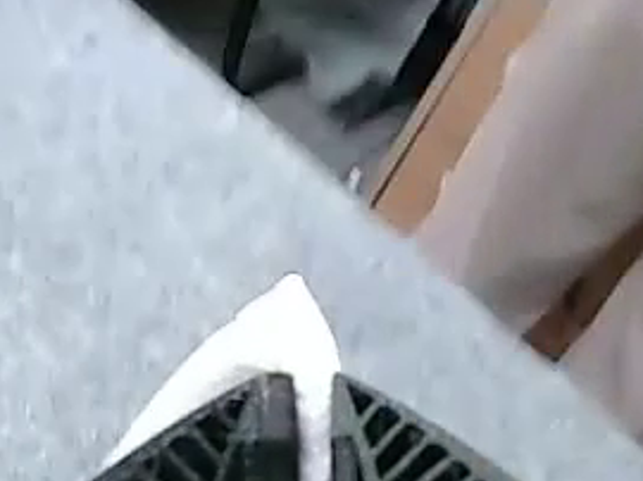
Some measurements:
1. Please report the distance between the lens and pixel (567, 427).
~43.4 cm
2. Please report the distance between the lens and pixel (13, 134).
~46.1 cm
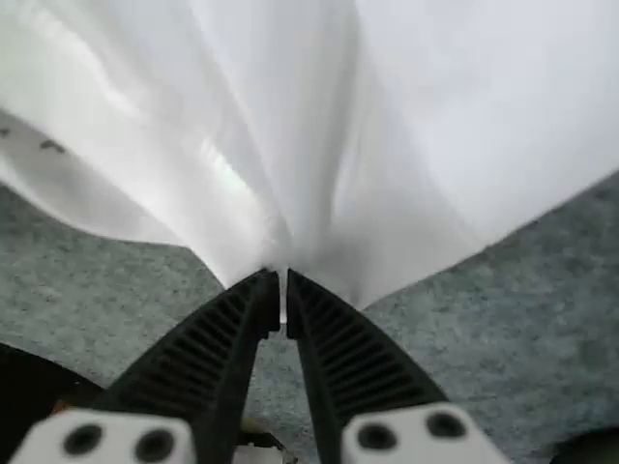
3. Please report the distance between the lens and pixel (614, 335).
~15.9 cm
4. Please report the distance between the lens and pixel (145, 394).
~8.7 cm
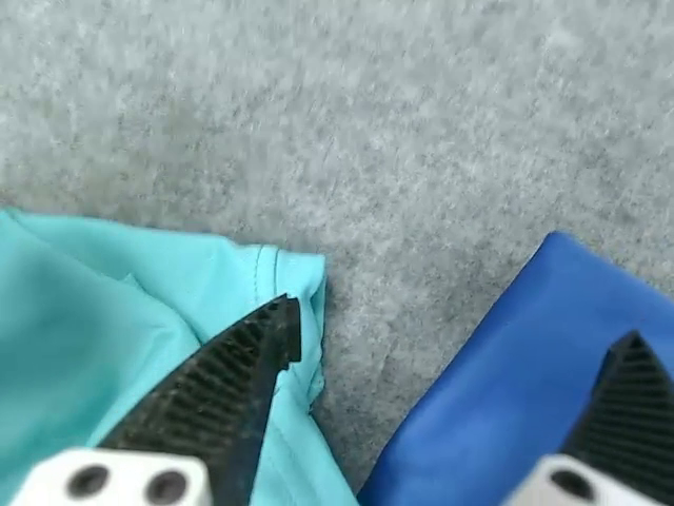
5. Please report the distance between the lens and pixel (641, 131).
~21.6 cm
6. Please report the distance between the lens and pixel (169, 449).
~8.1 cm
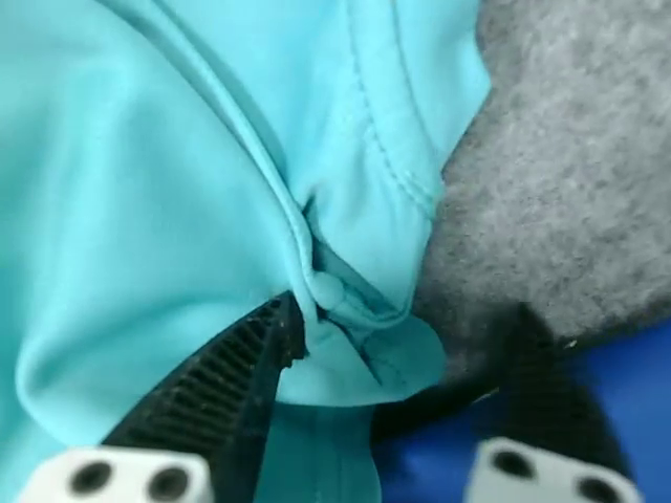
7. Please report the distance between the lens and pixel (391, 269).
~11.8 cm
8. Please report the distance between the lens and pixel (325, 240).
~11.8 cm
